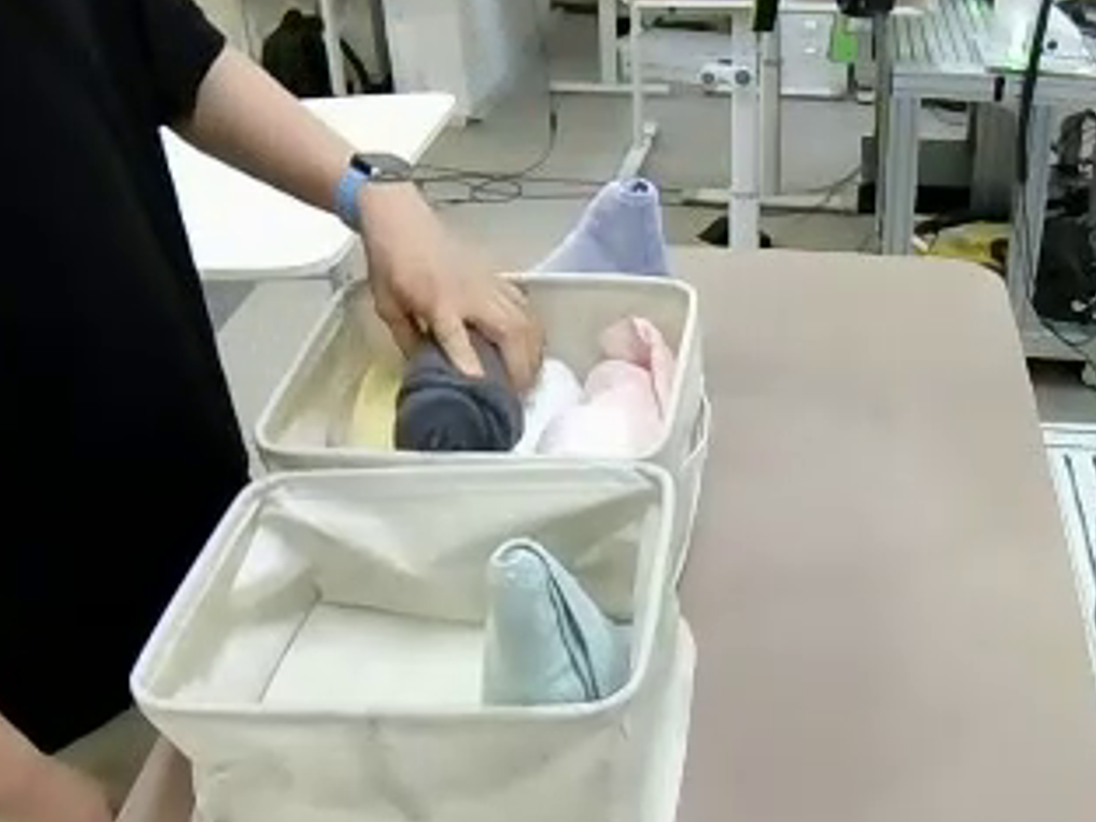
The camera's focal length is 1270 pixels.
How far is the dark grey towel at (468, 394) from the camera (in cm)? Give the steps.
Real span: about 8.0 cm
Edge pixels: (401, 399), (517, 392)
Apparent span = sqrt((517 - 401)^2 + (399 - 392)^2) = 116 px
Depth = focal length * real span / apparent span = 1270 * 8.0 / 116 = 87.6 cm
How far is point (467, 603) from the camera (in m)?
0.824
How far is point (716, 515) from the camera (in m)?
0.933
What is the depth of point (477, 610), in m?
0.827
